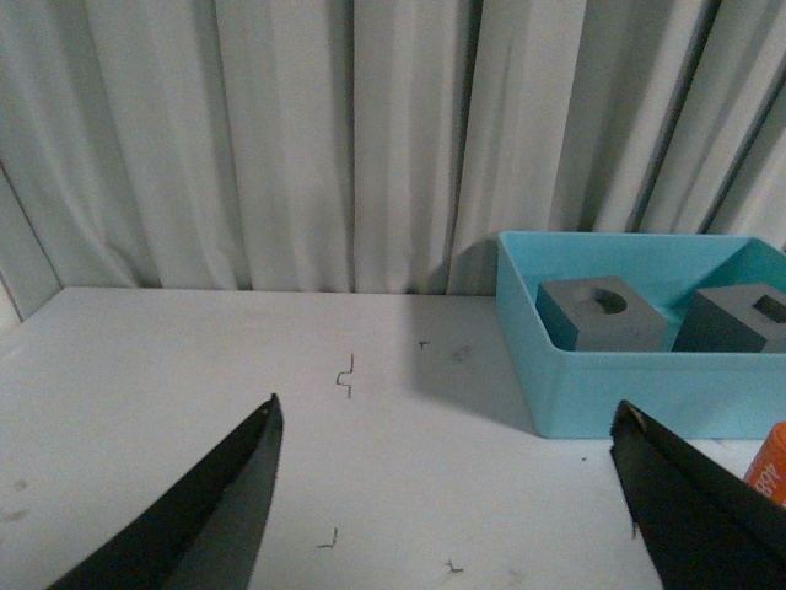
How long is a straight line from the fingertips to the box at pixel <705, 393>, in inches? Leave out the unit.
15.6
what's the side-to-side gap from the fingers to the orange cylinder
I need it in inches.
10.1 right
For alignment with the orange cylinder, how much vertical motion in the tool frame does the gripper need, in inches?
8.2 down
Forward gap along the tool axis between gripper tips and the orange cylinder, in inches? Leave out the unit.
6.3
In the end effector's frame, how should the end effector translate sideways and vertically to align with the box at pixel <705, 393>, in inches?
9.9 right, 7.8 down
